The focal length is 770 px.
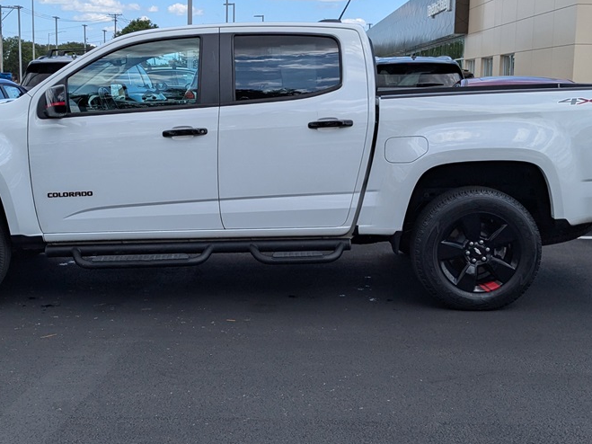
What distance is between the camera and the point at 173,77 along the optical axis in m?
5.50

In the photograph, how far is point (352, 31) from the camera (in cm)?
567

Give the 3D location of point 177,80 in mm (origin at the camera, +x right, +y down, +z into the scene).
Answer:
(-857, -1023, 5495)

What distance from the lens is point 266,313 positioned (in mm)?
5727

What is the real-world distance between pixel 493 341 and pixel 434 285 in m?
0.67

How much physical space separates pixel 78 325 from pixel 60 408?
1.39 m

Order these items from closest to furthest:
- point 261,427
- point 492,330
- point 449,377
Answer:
1. point 261,427
2. point 449,377
3. point 492,330

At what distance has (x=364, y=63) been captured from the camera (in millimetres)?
5594

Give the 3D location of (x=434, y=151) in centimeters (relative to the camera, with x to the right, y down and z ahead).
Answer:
(97, -50, 548)

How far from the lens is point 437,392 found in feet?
14.3

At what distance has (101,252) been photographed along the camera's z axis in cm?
553

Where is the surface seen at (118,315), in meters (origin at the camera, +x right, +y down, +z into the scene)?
(-1.30, 0.69, 5.62)

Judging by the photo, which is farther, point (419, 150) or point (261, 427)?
point (419, 150)

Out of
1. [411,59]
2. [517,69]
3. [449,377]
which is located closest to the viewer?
[449,377]

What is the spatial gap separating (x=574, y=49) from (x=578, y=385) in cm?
2520

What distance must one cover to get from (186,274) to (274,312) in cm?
133

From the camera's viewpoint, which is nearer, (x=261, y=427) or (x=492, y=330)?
(x=261, y=427)

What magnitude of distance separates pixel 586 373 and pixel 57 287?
405cm

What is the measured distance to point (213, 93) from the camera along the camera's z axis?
215 inches

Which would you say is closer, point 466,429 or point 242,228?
point 466,429

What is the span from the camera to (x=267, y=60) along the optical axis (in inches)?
219

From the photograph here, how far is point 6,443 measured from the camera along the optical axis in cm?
365

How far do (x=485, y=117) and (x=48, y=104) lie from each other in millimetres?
3087
